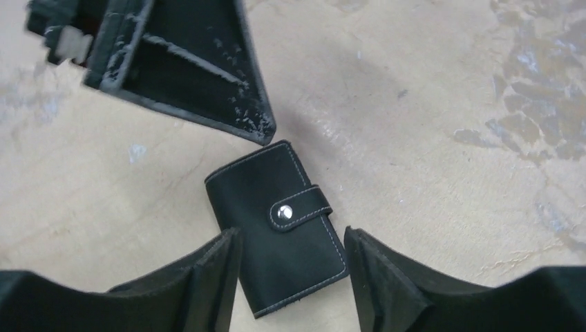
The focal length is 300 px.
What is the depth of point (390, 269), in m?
0.089
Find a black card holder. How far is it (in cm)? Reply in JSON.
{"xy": [267, 200], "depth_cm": 20.7}
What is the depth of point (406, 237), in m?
0.215
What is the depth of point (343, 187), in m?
0.231
